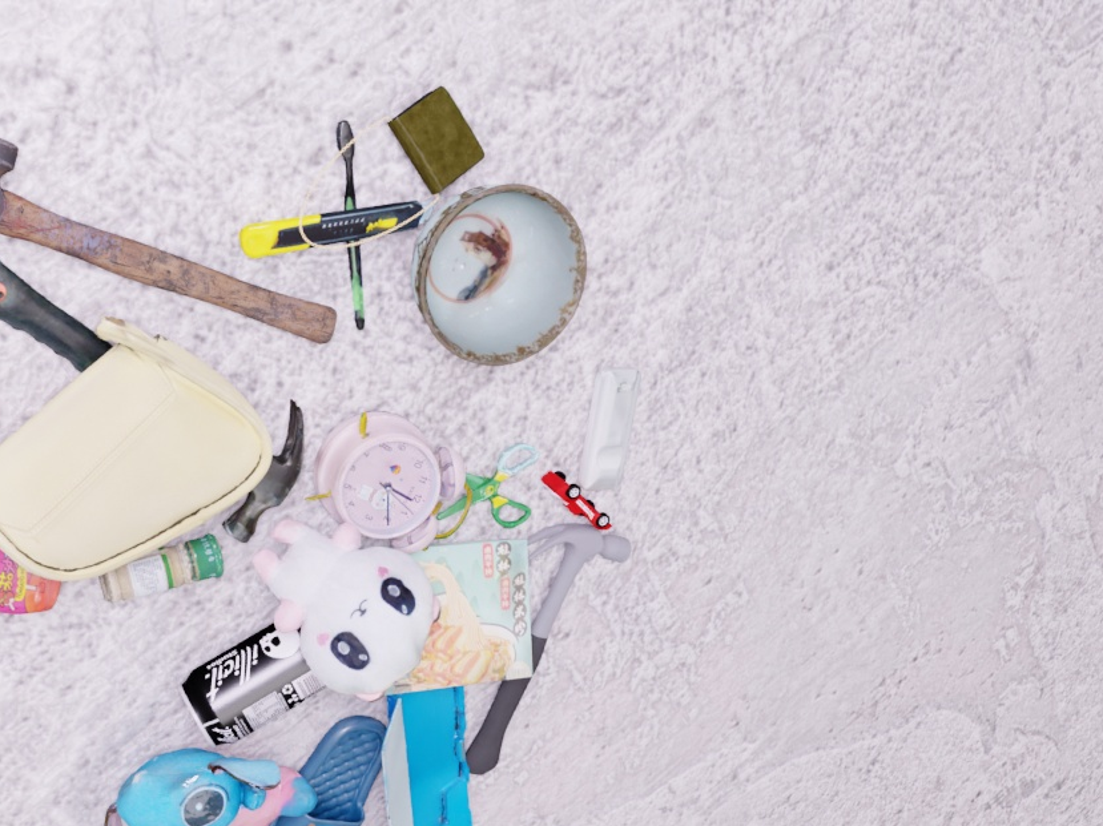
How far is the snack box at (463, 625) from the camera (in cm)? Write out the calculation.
Edges: (460, 542), (460, 686)
Real size across the view ≈ 14.4 cm
Apparent size = 686 - 542 = 144 px
Focal length ≈ 1220 px
Depth = focal length × real size / apparent size = 1220 × 14.4 / 144 = 122.0 cm
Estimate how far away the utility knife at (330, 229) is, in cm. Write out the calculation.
Edges: (239, 243), (422, 214)
Real size across the view ≈ 15.9 cm
Apparent size = √((422 - 239)² + (243 - 214)²) = 185 px
Depth = focal length × real size / apparent size = 1220 × 15.9 / 185 = 104.9 cm
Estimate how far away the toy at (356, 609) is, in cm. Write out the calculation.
Edges: (252, 561), (424, 646)
Real size across the view ≈ 17.4 cm
Apparent size = √((424 - 252)² + (646 - 561)²) = 192 px
Depth = focal length × real size / apparent size = 1220 × 17.4 / 192 = 110.6 cm
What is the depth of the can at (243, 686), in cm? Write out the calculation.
Edges: (196, 717), (301, 655)
Real size across the view ≈ 11.7 cm
Apparent size = √((301 - 196)² + (717 - 655)²) = 122 px
Depth = focal length × real size / apparent size = 1220 × 11.7 / 122 = 117.0 cm
